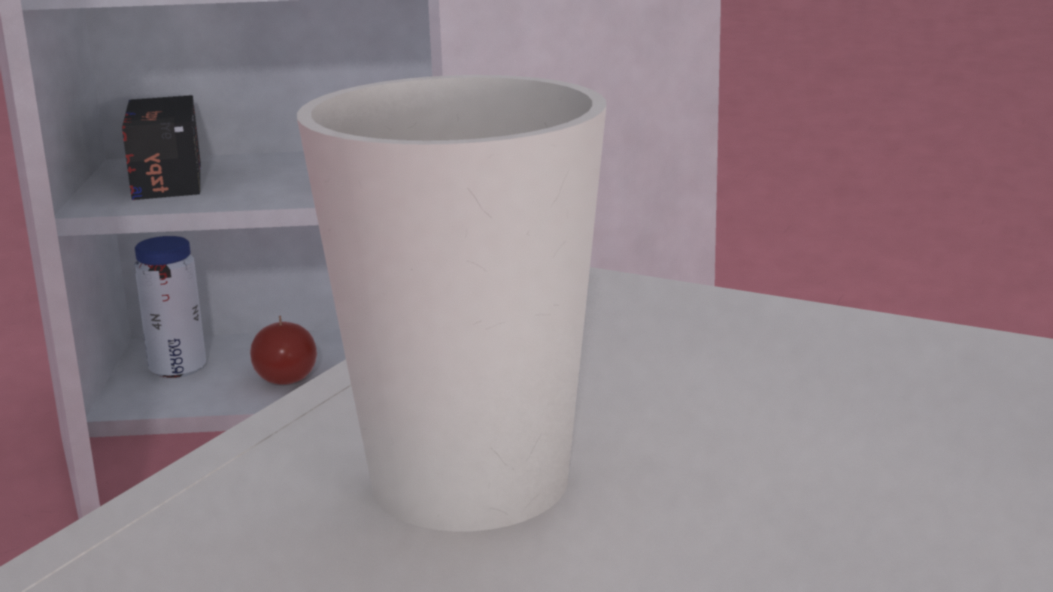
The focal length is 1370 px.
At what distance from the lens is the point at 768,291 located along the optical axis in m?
1.688

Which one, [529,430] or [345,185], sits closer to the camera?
[345,185]

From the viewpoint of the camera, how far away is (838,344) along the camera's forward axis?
401mm

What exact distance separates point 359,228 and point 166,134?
1091mm

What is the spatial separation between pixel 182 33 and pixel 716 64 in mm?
574

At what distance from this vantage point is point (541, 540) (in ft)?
0.990

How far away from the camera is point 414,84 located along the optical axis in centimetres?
32.3

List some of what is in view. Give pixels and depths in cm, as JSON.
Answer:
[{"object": "cup", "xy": [459, 282], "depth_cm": 27.8}]

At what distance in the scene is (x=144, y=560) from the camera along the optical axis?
29.9cm

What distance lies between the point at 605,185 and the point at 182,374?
53.2 centimetres

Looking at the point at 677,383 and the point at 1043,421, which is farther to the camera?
the point at 677,383

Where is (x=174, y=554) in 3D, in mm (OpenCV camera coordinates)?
(-78, 57, 301)

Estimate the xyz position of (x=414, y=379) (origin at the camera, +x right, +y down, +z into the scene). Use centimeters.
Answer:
(-2.4, 1.8, 29.0)

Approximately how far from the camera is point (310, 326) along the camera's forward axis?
1.563 metres

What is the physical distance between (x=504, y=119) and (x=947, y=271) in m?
1.513

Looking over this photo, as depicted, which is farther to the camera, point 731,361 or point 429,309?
point 731,361

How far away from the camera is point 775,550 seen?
295 millimetres

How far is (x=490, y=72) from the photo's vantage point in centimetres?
108.0
